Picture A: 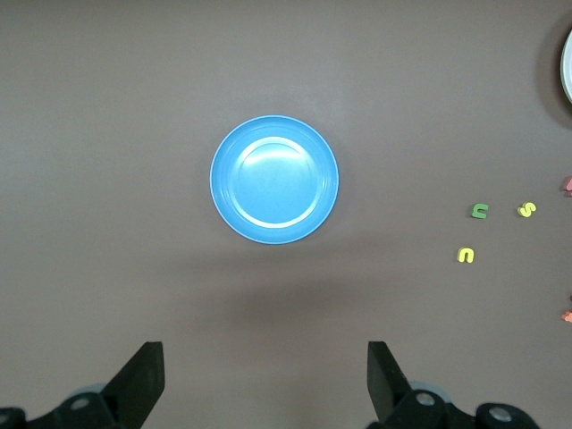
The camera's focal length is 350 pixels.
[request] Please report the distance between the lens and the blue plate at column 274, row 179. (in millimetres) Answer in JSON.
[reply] {"estimate_mm": 548}
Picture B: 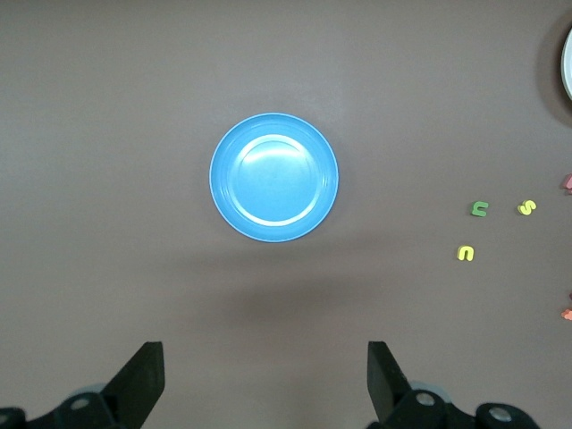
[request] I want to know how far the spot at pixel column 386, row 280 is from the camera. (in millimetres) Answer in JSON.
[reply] {"estimate_mm": 579}
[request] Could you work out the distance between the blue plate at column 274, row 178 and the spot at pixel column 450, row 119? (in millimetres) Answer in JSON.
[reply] {"estimate_mm": 295}
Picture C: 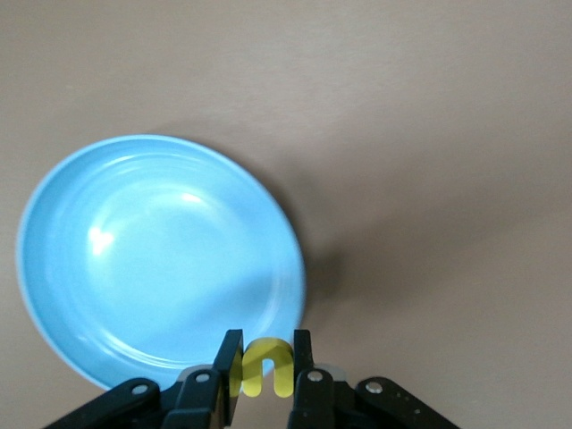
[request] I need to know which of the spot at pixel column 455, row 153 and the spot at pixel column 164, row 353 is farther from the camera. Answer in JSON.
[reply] {"estimate": "spot at pixel column 164, row 353"}
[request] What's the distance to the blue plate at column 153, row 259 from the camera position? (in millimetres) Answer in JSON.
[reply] {"estimate_mm": 248}
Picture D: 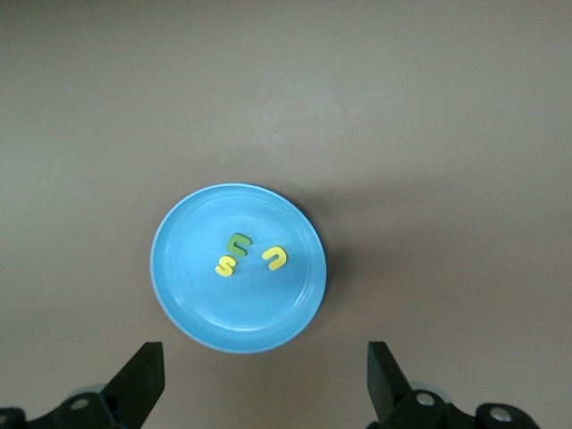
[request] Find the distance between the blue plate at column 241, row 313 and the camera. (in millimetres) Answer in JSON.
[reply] {"estimate_mm": 408}
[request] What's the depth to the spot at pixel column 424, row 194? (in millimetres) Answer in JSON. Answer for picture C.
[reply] {"estimate_mm": 231}
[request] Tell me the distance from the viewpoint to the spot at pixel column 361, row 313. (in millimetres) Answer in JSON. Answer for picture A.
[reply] {"estimate_mm": 585}
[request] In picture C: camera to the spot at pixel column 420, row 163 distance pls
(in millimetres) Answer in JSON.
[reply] {"estimate_mm": 227}
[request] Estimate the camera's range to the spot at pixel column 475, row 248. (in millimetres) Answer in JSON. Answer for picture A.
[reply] {"estimate_mm": 575}
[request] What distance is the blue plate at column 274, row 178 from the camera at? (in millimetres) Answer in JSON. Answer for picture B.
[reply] {"estimate_mm": 548}
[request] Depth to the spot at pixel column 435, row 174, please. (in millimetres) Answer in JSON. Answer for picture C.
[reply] {"estimate_mm": 228}
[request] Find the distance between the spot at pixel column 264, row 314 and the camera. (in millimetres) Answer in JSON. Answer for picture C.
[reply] {"estimate_mm": 247}
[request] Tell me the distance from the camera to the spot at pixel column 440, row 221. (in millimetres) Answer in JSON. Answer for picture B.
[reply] {"estimate_mm": 568}
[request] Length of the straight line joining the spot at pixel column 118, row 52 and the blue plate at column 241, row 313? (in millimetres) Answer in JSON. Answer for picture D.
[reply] {"estimate_mm": 321}
